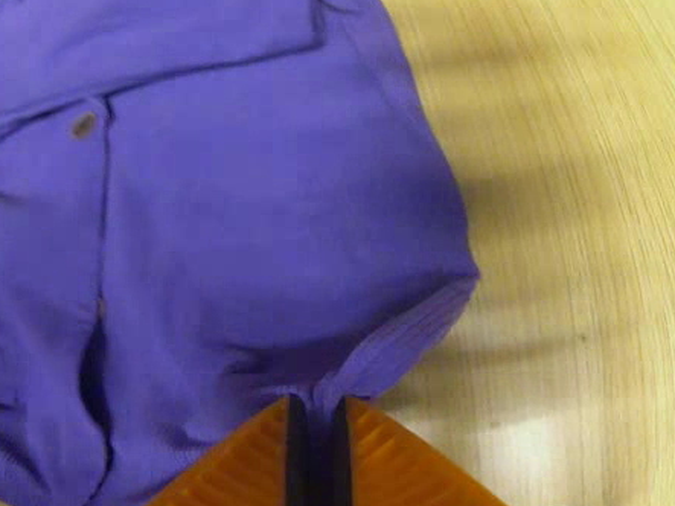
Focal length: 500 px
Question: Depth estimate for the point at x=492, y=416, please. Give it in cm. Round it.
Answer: 20 cm.

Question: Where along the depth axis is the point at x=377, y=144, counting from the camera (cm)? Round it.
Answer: 23 cm.

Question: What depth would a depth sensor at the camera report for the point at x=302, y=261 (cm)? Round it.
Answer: 22 cm.

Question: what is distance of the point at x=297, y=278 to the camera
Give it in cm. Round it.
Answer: 22 cm.

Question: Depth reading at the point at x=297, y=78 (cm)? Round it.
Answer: 24 cm.

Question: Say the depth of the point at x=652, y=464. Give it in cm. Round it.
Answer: 18 cm.

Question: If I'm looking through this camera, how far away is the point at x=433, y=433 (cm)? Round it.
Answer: 20 cm.

